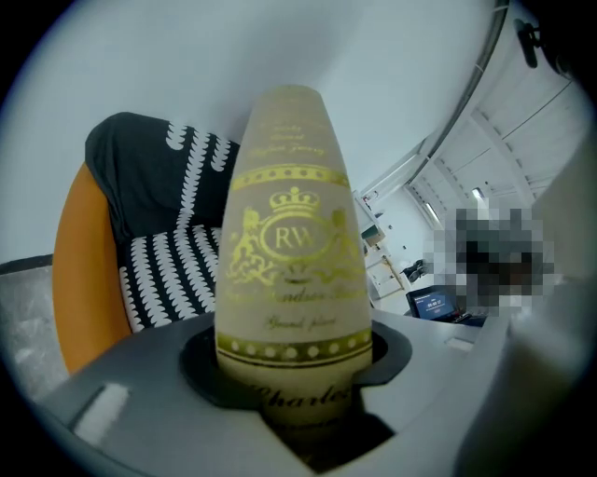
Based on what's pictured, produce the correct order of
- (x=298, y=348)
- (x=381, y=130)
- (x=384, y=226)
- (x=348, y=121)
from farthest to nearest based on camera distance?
(x=384, y=226) → (x=381, y=130) → (x=348, y=121) → (x=298, y=348)

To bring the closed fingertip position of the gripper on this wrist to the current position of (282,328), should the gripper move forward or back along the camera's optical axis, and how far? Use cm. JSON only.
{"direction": "back", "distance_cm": 7.0}

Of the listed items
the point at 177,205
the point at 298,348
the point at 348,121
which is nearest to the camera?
the point at 298,348

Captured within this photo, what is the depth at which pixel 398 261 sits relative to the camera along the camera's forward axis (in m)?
4.624

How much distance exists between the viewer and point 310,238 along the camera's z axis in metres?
0.051

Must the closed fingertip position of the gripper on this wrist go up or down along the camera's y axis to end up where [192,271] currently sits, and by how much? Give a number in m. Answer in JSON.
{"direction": "down", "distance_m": 0.046}

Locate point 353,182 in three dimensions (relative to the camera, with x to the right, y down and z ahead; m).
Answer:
(0.543, -0.539, 1.292)

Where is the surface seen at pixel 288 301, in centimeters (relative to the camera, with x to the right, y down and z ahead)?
(-0.3, 2.1, 4.3)

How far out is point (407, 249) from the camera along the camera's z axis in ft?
14.541

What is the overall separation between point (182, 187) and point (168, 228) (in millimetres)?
146

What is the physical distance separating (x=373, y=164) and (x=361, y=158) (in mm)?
330

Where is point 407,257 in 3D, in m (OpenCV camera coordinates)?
(4.062, 0.803, 4.455)

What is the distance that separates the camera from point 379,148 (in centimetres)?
92.7

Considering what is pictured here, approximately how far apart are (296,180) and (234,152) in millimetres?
421

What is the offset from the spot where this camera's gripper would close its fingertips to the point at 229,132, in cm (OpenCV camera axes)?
(-21.1, -35.7, 22.2)

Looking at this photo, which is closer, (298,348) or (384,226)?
(298,348)

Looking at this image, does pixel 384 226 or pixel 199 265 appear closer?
pixel 199 265

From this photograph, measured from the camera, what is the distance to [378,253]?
500.5 centimetres

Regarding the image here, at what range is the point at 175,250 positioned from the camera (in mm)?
329

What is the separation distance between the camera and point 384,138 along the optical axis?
825mm

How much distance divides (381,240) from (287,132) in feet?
18.593

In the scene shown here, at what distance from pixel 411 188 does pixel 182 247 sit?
19.866 feet

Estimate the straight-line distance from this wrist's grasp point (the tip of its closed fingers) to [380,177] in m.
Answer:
2.122

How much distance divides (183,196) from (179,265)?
0.630 ft

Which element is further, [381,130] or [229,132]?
[381,130]

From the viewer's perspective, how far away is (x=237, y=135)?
1.168 feet

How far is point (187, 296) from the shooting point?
0.956ft
